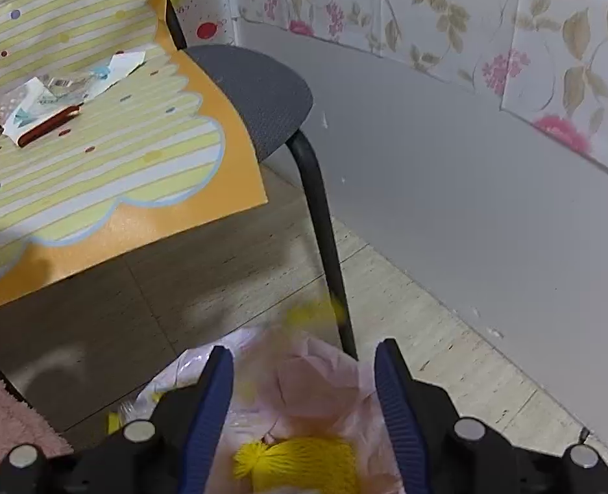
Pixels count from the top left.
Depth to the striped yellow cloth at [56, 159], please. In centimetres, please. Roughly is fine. 30 centimetres
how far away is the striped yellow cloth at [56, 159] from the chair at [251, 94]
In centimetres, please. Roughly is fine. 18 centimetres
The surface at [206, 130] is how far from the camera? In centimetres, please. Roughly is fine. 29 centimetres
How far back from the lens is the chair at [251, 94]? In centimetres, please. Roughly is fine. 33 centimetres
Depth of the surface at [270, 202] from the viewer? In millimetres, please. 970 millimetres
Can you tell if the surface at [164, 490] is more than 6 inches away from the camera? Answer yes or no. No
